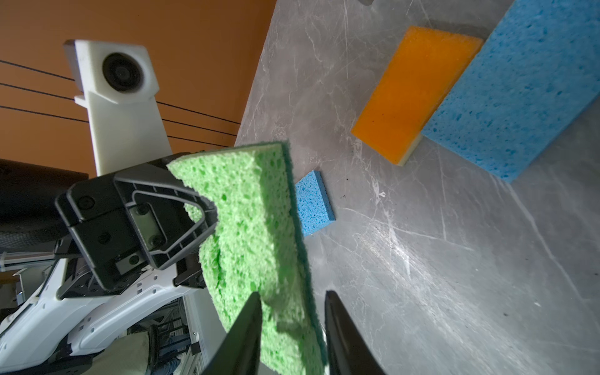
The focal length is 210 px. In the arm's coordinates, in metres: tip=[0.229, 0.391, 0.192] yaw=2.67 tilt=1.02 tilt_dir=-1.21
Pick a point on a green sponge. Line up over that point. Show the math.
Green sponge: pixel (253, 255)
Spot straight below the gripper: (290, 301)
Gap right in the image ≈ -0.006 m
Gap up in the image ≈ 0.021 m
Image right, in the arm's axes = (cos(yaw), sin(yaw)) = (cos(2.67), sin(2.67)) = (-0.891, 0.454)
Image up, in the arm's axes = (-sin(yaw), cos(yaw)) = (-0.454, -0.891)
Move = gap right × image right + gap up × image up = -0.006 × (-0.891, 0.454) + 0.021 × (-0.454, -0.891) = (-0.004, -0.021) m
Goal = tip + move = (0.229, 0.391) + (-0.004, -0.021) = (0.225, 0.370) m
Distance to move = √((-0.004)² + (-0.021)²) = 0.021 m
Lined up before the move (within 0.02 m)? 0.021 ≥ 0.02, so no
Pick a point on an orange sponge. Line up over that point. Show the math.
Orange sponge: pixel (432, 57)
Spot straight below the gripper: (290, 301)
Gap right in the image ≈ 0.026 m
Gap up in the image ≈ 0.171 m
Image right, in the arm's axes = (cos(yaw), sin(yaw)) = (cos(2.67), sin(2.67)) = (-0.891, 0.454)
Image up, in the arm's axes = (-sin(yaw), cos(yaw)) = (-0.454, -0.891)
Move = gap right × image right + gap up × image up = 0.026 × (-0.891, 0.454) + 0.171 × (-0.454, -0.891) = (-0.101, -0.141) m
Goal = tip + move = (0.229, 0.391) + (-0.101, -0.141) = (0.128, 0.250) m
Distance to move = √((-0.101)² + (-0.141)²) = 0.173 m
Lined up before the move (within 0.02 m)? 0.173 ≥ 0.02, so no
